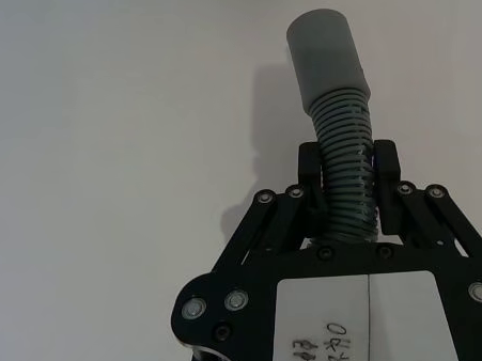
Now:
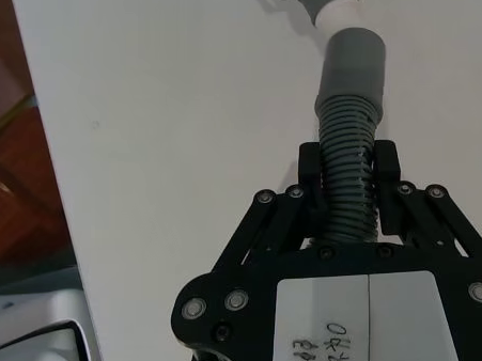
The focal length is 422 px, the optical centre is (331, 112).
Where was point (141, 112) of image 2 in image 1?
[2, 159]
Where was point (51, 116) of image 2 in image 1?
out of view
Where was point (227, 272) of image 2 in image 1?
on the gripper
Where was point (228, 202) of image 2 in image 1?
[159, 223]
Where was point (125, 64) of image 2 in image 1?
out of view
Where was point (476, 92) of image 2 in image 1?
out of view
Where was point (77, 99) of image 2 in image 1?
out of view
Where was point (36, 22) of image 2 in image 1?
out of view
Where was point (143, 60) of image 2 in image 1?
out of view
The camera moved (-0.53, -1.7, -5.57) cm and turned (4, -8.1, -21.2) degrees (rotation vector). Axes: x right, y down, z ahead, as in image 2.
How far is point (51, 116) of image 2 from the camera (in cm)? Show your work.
Match in image 1: out of view, so can't triangulate
Depth ≈ 27.8 cm
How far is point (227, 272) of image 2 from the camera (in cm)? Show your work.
Match in image 1: it moves with the camera, so can't triangulate
Depth ≈ 11.3 cm
